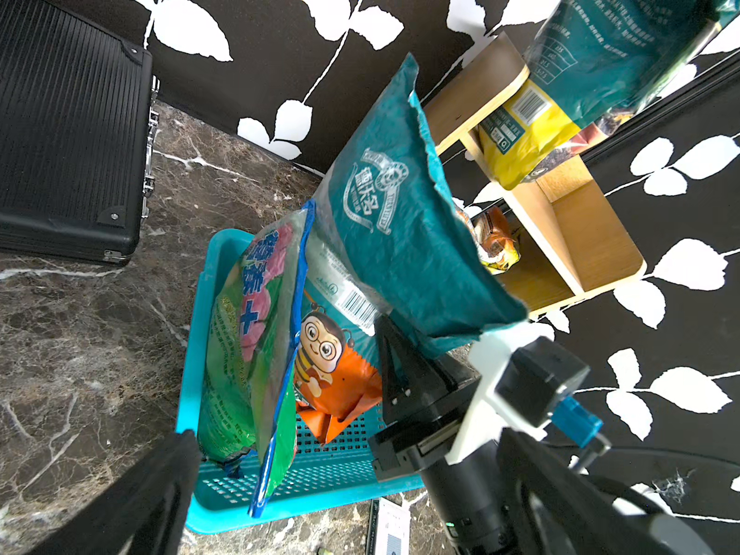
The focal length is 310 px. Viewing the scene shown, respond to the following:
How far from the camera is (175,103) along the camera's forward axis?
19.07 inches

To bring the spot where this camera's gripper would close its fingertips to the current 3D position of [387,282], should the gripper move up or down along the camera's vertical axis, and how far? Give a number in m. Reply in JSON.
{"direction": "up", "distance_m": 0.045}

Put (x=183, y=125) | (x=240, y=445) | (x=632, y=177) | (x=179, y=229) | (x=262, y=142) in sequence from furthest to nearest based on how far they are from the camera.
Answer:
(x=632, y=177)
(x=262, y=142)
(x=183, y=125)
(x=179, y=229)
(x=240, y=445)

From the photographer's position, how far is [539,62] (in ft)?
1.075

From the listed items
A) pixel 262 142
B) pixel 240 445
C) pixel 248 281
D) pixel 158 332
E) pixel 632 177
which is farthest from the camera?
pixel 632 177

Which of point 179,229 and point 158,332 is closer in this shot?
point 158,332

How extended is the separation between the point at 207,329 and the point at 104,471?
0.149 meters

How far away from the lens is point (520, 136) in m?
0.326

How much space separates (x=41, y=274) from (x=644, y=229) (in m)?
1.058

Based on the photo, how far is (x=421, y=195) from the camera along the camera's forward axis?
0.181 m

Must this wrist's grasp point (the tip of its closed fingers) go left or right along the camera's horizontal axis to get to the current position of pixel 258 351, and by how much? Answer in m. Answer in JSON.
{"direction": "left", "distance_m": 0.068}

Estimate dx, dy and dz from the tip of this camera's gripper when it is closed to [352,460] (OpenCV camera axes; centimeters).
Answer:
(-2.1, 19.3, 34.6)

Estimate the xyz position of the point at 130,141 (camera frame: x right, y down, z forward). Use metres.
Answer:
(-0.275, -0.146, 0.334)

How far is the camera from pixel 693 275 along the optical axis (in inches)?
26.95

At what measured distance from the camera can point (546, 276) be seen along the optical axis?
21.51 inches

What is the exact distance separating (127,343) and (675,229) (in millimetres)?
1009

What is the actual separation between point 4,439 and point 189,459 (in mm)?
285

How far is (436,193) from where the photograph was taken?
0.176 metres

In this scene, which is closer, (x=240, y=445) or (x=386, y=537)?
(x=240, y=445)

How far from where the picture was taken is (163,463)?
0.076 m

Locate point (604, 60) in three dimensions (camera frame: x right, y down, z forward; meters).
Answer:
(0.213, -0.186, 0.295)

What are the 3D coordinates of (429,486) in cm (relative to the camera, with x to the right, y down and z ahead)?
(3.8, 12.7, 20.9)

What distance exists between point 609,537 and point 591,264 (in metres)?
0.535

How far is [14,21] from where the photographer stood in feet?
0.954

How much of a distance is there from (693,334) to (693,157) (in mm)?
354

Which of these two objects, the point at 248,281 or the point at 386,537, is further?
the point at 386,537

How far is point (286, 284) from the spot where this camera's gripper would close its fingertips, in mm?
122
